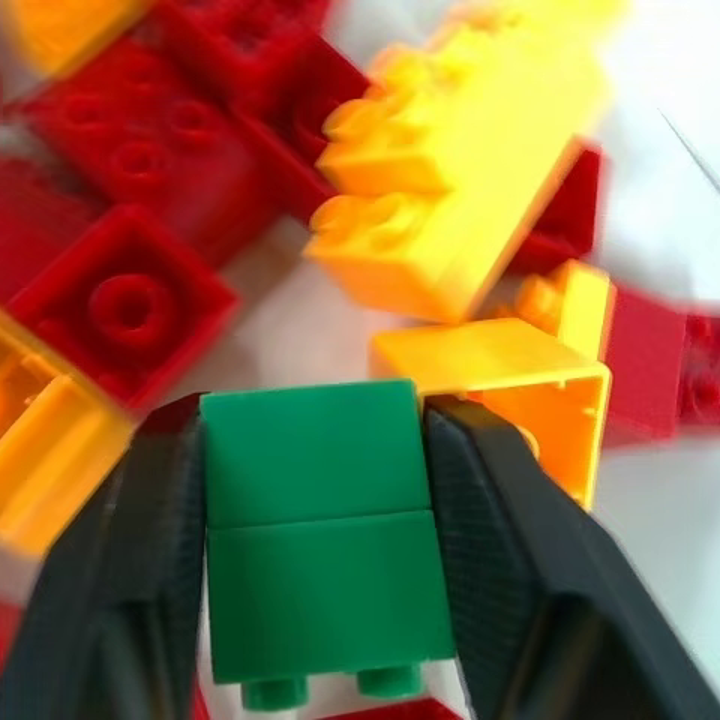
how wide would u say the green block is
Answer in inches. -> 0.8 in
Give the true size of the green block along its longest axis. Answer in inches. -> 1.3 in
